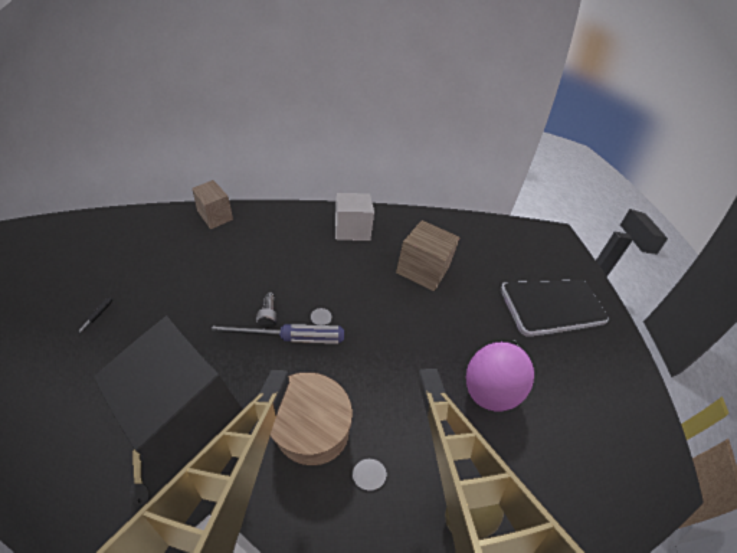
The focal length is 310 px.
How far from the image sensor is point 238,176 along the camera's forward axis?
59.0 cm

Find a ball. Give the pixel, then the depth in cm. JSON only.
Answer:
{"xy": [500, 376], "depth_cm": 20.3}

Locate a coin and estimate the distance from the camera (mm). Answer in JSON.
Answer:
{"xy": [369, 474], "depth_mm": 191}

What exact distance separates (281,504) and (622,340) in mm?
415

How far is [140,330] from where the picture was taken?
0.247 m

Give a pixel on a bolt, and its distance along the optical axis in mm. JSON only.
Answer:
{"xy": [267, 314], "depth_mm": 260}

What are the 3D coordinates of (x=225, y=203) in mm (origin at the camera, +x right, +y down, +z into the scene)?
(-182, -92, 357)

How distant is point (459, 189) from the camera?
649 millimetres

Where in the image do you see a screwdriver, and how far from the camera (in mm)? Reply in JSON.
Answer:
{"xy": [297, 333], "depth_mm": 256}

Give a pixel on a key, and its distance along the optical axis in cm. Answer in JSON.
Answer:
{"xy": [138, 486], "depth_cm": 14.9}

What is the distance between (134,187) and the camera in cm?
56.8

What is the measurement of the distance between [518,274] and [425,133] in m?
0.345

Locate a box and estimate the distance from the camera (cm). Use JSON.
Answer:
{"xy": [166, 396], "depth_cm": 13.6}

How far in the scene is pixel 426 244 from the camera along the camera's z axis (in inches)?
12.06

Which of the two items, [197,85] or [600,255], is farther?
[600,255]

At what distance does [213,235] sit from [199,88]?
333 mm

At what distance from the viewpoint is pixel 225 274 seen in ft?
1.024

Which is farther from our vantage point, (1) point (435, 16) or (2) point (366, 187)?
(2) point (366, 187)

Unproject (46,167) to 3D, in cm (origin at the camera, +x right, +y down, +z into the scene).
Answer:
(-85.1, -28.8, 46.2)

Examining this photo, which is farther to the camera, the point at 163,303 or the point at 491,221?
the point at 491,221

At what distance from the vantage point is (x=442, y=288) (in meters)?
0.330

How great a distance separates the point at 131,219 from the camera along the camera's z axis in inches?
14.35

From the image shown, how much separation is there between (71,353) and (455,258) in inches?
18.01
